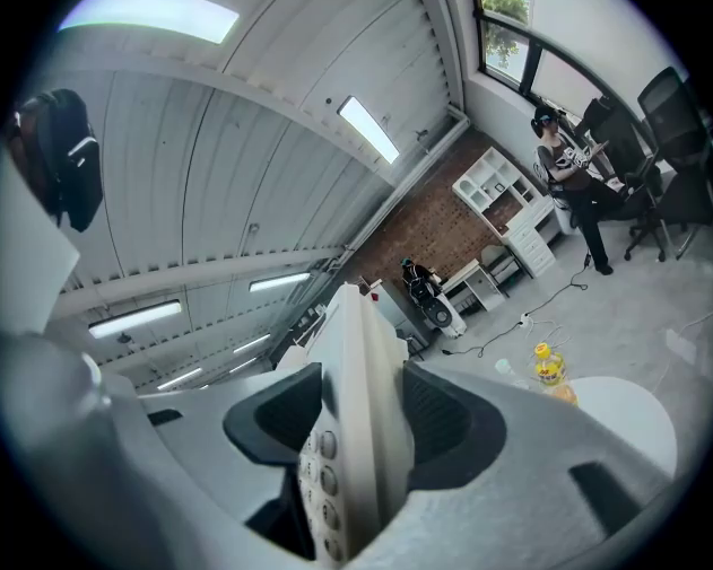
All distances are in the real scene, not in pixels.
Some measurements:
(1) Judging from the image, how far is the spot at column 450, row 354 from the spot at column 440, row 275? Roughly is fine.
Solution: Approximately 5 feet
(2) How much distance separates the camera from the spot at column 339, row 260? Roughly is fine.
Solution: Approximately 12 feet
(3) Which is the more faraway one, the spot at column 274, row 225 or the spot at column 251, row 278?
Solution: The spot at column 251, row 278
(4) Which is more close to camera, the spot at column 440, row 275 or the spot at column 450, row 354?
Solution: The spot at column 450, row 354
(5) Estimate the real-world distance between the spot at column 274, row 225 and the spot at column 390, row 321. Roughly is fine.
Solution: Approximately 8 feet
